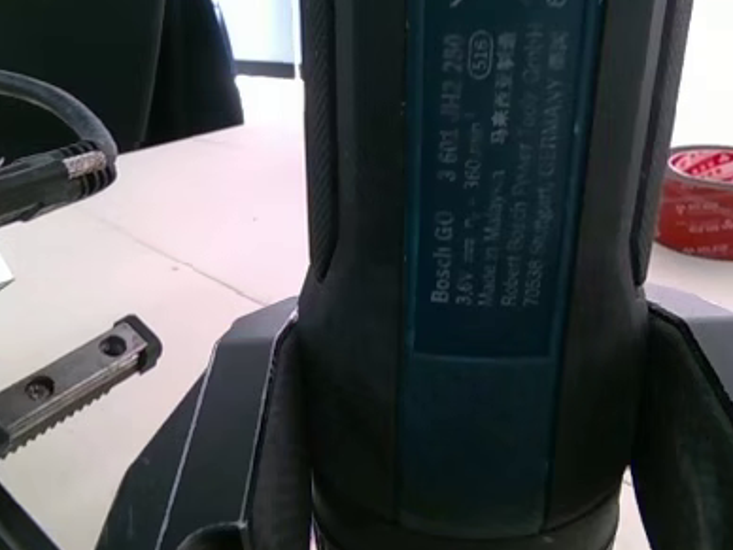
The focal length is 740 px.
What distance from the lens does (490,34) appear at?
0.199 ft

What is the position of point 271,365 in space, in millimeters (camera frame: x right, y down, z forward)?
(-10, 9, 74)

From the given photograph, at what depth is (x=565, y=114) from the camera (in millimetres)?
62

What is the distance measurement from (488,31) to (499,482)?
43mm

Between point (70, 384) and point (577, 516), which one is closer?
point (577, 516)

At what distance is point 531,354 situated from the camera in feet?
0.226

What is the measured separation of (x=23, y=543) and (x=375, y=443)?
8.5cm

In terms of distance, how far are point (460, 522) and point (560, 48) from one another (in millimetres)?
48

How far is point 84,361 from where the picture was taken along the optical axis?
0.154 metres

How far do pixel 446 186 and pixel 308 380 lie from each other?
2.8 cm

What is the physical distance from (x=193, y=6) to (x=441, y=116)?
1.043m

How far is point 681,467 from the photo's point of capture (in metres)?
0.070

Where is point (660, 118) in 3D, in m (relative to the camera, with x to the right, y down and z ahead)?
(0.027, -0.014, 0.066)

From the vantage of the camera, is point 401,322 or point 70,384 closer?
point 401,322

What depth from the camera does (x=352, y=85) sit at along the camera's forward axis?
0.065 m

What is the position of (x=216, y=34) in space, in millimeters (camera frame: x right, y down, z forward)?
(-212, -339, 1046)

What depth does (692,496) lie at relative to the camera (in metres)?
0.068

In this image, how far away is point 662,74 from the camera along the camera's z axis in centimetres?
6.5

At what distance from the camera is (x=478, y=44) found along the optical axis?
61mm

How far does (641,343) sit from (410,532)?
0.103 feet
